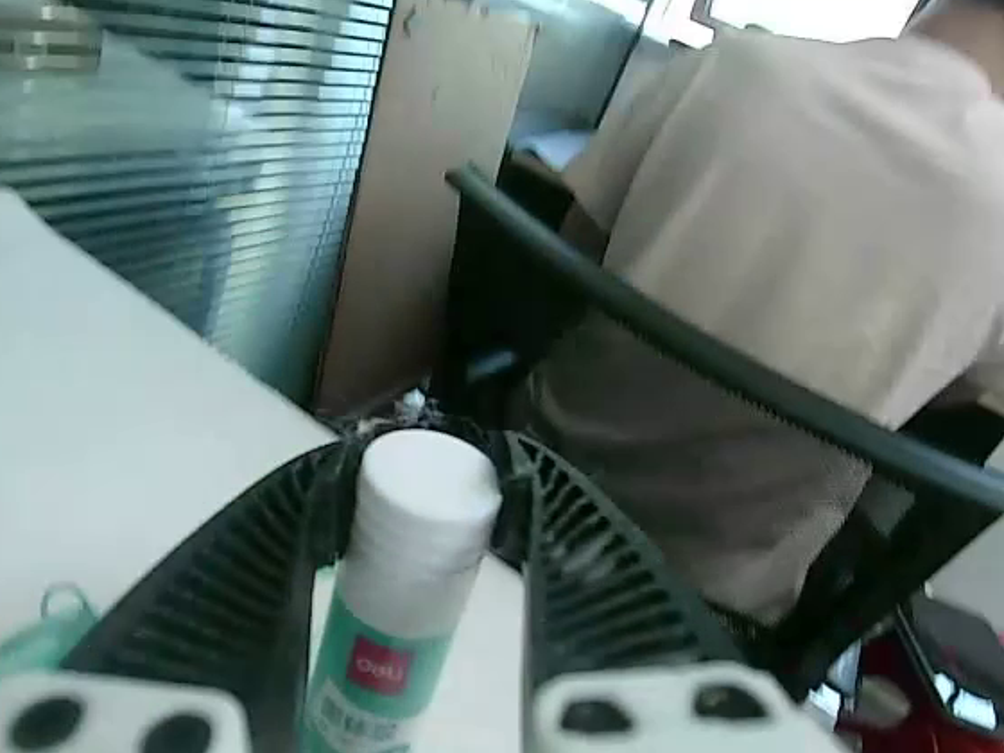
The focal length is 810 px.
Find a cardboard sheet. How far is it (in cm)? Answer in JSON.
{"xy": [424, 205], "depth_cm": 139.8}
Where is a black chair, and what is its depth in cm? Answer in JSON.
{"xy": [666, 350], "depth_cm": 58.4}
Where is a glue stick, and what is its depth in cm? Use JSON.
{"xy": [406, 601], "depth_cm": 12.7}
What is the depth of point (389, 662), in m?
0.133
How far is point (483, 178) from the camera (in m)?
0.697
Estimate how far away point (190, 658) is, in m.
0.083
